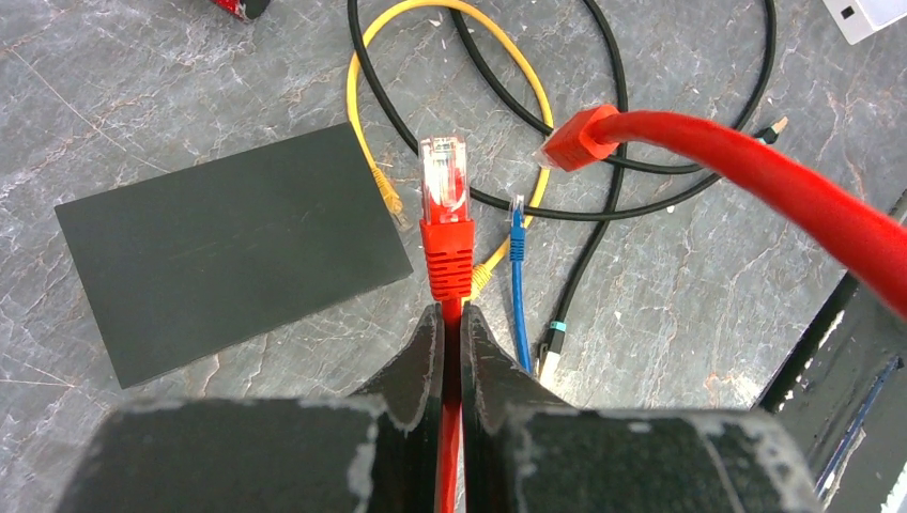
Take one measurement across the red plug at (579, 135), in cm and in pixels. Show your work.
Actual span ≈ 1.2 cm
Edges: (572, 118), (590, 163)
Apparent span = √((590 − 572)² + (163 − 118)²) = 48 px
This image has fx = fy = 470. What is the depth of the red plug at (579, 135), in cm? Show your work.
Distance from the camera = focal length × actual span / apparent span = 470 × 1.2 / 48 = 11.8 cm
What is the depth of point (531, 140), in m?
0.338
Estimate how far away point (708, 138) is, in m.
0.071
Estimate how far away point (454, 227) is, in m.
0.118
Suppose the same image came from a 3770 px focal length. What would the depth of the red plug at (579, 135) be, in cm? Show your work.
Distance from the camera = focal length × actual span / apparent span = 3770 × 1.2 / 48 = 94.2 cm
